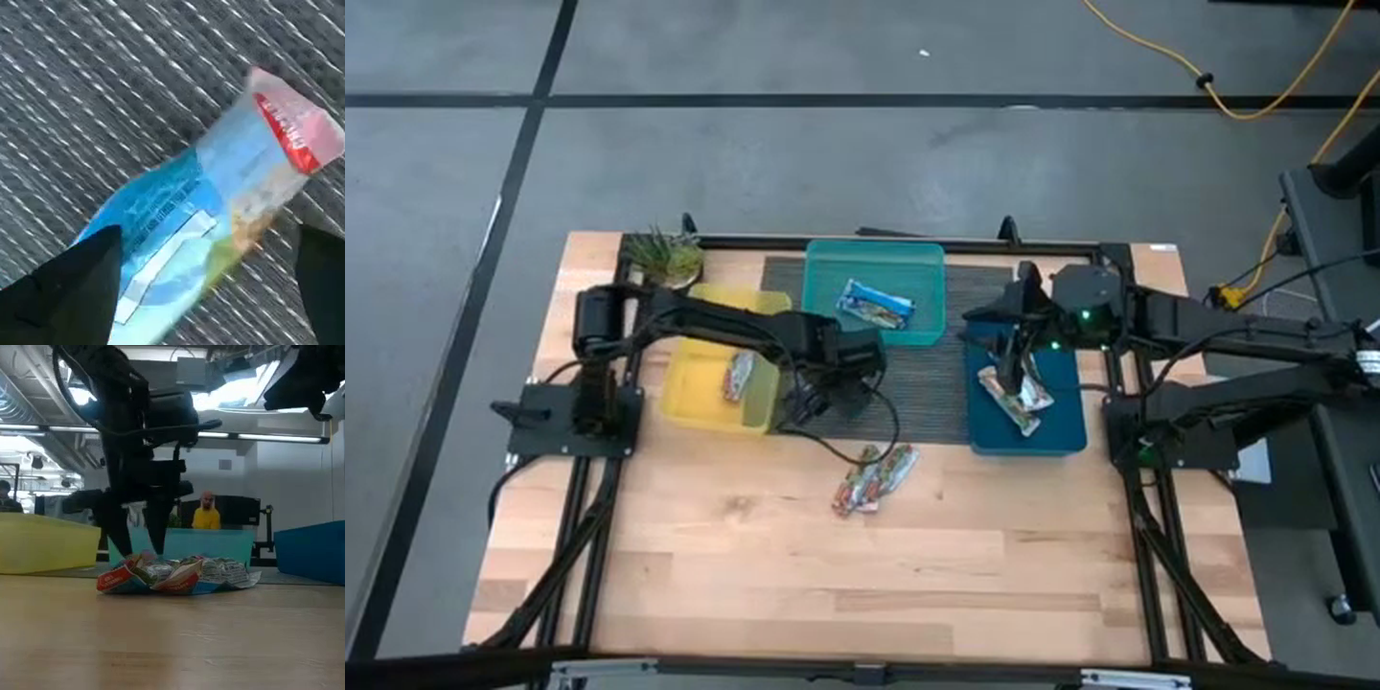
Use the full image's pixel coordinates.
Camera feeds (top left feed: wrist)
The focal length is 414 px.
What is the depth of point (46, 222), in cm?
15.6
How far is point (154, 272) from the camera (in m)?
0.118
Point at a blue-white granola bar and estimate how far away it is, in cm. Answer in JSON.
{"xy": [224, 192], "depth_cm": 11.2}
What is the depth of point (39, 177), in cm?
15.2
